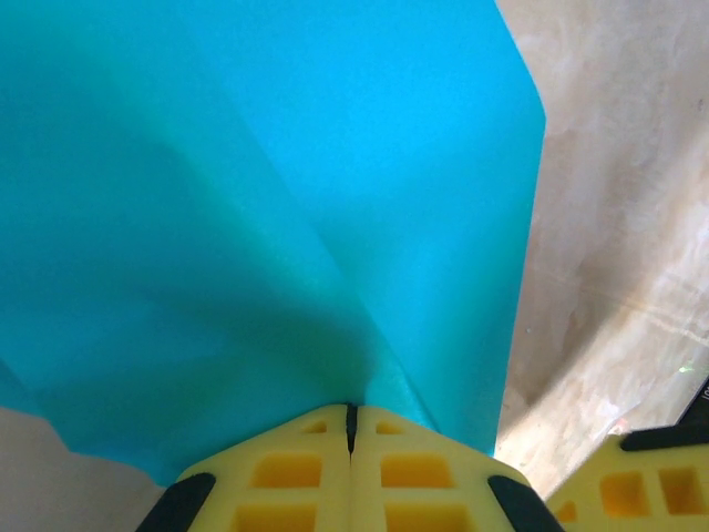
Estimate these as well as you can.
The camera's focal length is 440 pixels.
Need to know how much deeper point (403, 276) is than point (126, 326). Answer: 1.1 in
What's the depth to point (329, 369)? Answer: 3.4 in
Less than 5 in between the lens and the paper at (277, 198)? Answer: yes
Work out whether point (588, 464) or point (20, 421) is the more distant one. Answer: point (588, 464)
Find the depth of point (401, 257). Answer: 3.5 in
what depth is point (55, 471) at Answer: 2.5 in
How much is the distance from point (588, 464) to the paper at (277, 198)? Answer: 4.2 in
